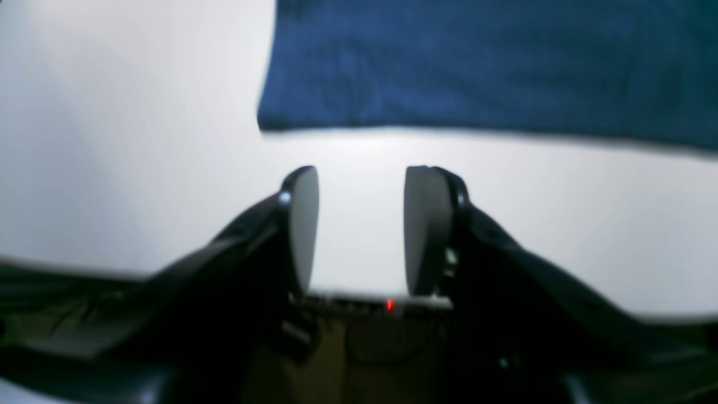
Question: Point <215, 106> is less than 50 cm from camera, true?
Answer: Yes.

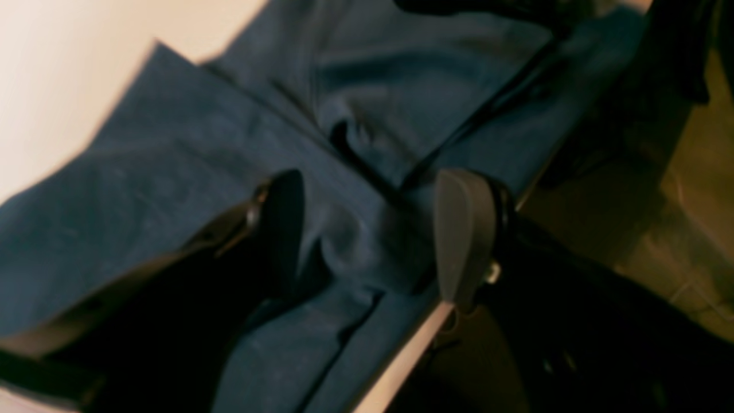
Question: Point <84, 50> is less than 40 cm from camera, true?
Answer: Yes.

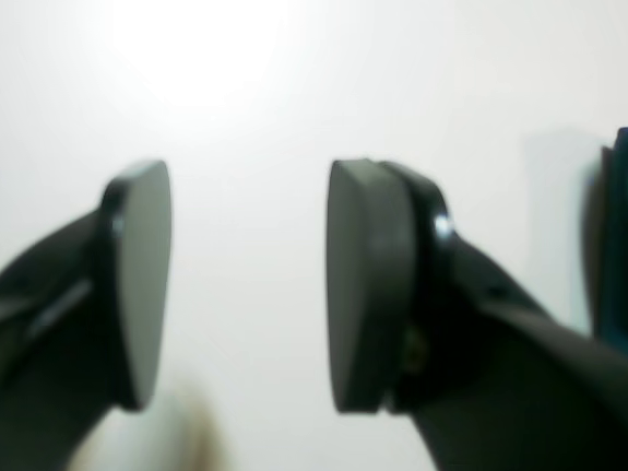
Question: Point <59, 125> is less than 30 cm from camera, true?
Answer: Yes.

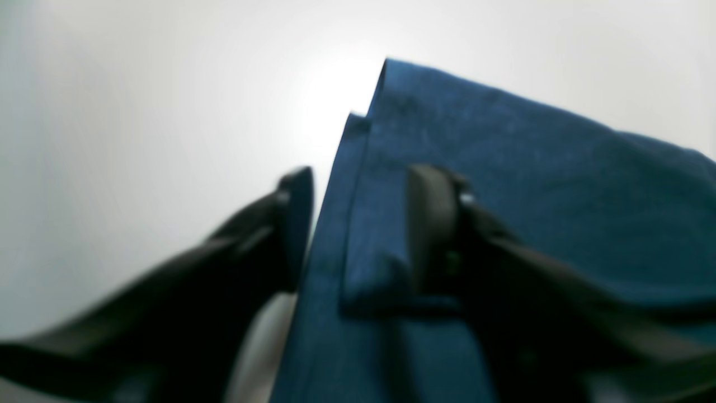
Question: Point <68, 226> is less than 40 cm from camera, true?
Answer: Yes.

